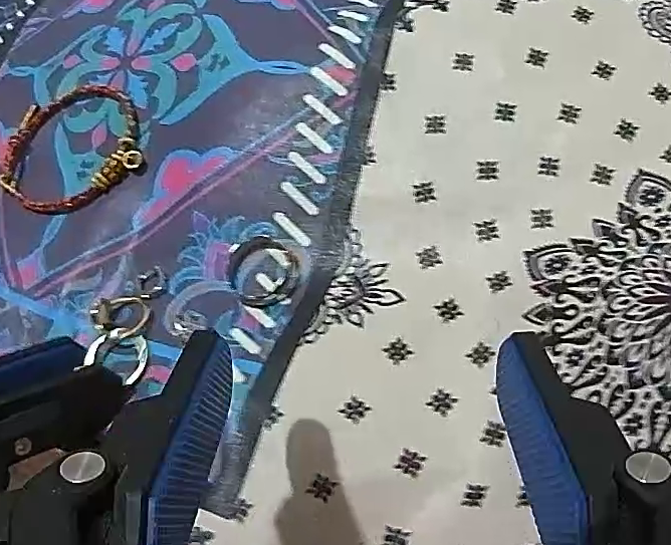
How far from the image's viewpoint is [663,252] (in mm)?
145

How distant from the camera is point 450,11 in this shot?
0.640 feet

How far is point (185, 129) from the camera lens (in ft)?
0.691

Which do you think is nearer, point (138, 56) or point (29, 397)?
point (29, 397)

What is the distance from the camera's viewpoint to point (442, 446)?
0.151 meters

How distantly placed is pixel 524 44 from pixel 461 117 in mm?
34

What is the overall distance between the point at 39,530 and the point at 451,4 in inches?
7.69

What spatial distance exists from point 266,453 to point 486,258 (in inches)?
3.25

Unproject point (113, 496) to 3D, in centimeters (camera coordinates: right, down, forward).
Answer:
(-3.1, 3.2, 7.8)

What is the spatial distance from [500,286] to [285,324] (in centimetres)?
6.2

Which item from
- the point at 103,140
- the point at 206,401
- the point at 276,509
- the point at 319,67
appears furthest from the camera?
the point at 103,140

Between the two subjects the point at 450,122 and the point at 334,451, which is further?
the point at 450,122

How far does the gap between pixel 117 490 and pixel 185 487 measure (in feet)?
0.045

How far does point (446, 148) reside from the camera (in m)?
0.187

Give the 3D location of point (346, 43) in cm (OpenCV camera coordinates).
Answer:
(0.3, -7.8, 20.1)

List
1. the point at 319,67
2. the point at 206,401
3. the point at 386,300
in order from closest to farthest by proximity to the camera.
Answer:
the point at 206,401 < the point at 386,300 < the point at 319,67

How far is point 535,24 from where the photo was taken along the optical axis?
0.187 m

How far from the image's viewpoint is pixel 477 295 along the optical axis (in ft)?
0.566

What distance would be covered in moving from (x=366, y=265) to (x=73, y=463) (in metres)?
0.118

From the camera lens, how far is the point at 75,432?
158 mm

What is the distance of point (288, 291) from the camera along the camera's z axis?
187mm

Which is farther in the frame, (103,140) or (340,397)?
(103,140)

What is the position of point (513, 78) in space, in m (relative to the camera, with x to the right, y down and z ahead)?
(0.057, -0.061, 0.185)
